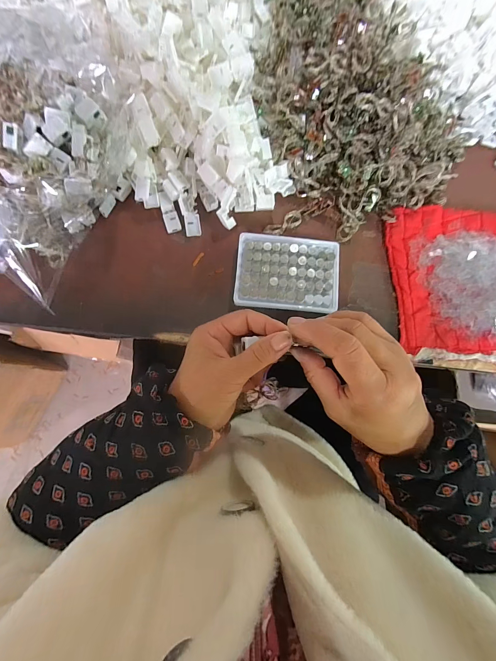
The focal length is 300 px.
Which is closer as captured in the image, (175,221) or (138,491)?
(138,491)

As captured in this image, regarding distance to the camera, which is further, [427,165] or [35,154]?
[427,165]

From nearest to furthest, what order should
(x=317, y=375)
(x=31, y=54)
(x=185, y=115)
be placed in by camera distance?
(x=317, y=375)
(x=185, y=115)
(x=31, y=54)

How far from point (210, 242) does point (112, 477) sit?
292 mm

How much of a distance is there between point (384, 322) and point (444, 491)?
0.214 m

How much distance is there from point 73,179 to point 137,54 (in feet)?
0.581

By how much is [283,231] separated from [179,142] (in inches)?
6.76

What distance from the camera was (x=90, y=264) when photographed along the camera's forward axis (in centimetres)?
38.4

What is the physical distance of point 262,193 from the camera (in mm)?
400

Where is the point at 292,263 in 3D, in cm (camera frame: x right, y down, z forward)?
(5.7, -8.5, 38.1)

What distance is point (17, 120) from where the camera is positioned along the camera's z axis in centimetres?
32.7

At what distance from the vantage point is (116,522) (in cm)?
20.6

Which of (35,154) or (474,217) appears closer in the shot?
(35,154)

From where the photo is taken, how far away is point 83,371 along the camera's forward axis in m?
1.070

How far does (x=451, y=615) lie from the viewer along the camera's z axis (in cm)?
17.6

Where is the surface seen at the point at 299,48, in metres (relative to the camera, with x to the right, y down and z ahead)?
(0.067, -0.367, 0.388)

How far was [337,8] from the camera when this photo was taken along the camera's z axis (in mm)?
366

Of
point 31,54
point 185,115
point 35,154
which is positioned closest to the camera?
point 35,154

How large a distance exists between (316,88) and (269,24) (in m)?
0.093

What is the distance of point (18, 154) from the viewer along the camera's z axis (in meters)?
0.334

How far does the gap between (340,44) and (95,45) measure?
31.4 cm

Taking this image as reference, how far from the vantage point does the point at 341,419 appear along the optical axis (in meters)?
0.228

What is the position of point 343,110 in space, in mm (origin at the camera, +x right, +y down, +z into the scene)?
(128, -296, 401)
